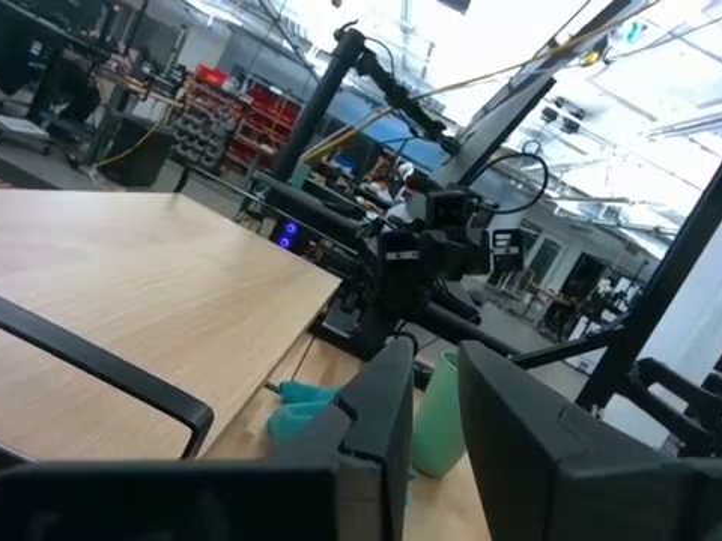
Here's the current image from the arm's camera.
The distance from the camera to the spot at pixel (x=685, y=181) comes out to 4.0 metres.
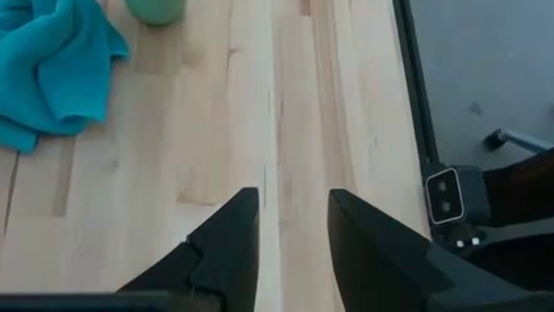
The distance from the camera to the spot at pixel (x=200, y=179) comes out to 0.4 metres.
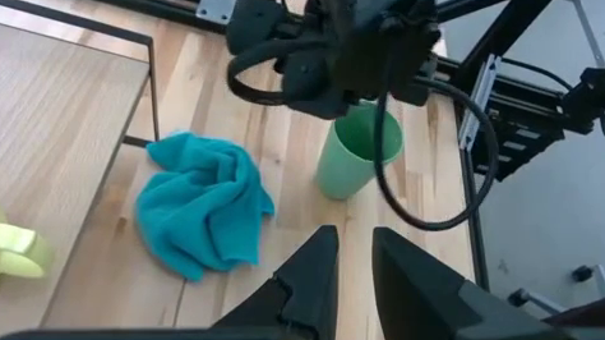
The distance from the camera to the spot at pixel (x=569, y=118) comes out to 0.7 metres.
